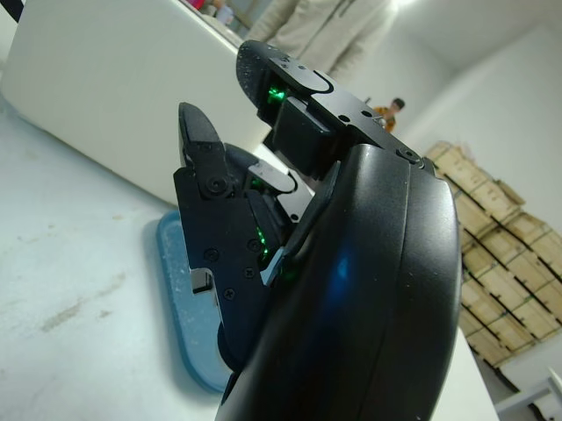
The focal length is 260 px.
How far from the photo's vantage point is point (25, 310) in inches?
5.84

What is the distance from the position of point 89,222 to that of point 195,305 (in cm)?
10.7

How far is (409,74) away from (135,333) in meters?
4.05

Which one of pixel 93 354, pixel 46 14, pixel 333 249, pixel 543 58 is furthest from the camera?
pixel 543 58

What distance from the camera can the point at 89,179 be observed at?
0.23 m

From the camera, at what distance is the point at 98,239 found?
0.667ft

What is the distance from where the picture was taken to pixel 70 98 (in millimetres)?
236

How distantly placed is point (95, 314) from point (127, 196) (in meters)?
0.11

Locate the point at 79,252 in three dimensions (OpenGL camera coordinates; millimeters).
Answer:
(-138, -33, -188)

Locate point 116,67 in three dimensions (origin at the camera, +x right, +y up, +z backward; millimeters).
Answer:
(-133, 120, -225)

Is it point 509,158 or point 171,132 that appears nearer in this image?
point 171,132

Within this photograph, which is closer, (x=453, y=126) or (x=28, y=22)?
(x=28, y=22)

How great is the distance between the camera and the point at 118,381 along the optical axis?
15.5 cm

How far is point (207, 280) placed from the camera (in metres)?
0.07

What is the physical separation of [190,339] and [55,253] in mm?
111

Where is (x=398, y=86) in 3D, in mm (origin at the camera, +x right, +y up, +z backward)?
(1618, 1532, -3363)

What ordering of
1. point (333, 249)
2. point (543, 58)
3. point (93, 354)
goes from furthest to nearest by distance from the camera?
point (543, 58) → point (93, 354) → point (333, 249)

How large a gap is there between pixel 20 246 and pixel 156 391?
0.418 ft

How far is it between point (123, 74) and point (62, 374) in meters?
0.23

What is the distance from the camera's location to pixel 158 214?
0.26m

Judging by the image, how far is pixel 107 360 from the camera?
6.21 inches

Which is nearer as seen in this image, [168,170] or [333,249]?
[333,249]

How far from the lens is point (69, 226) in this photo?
195mm
